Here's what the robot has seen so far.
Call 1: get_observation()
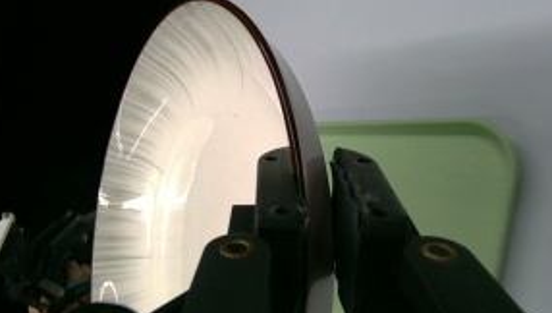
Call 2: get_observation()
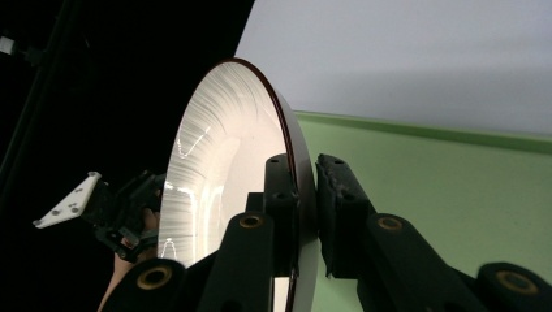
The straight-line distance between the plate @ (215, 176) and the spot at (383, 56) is 7.7 inches.
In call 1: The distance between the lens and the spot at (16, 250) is 18.3 inches.
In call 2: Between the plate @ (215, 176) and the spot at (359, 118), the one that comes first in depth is the plate @ (215, 176).
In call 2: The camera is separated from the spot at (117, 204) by 15.2 inches.
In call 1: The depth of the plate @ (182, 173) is 7.4 inches.
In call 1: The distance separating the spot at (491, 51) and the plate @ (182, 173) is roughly 8.1 inches.
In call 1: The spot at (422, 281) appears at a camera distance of 2.4 inches.
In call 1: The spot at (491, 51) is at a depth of 10.3 inches.
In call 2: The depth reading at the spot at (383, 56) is 10.5 inches.
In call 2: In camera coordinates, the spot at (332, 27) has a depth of 13.3 inches.
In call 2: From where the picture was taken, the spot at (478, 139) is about 7.1 inches away.
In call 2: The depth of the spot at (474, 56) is 8.0 inches.
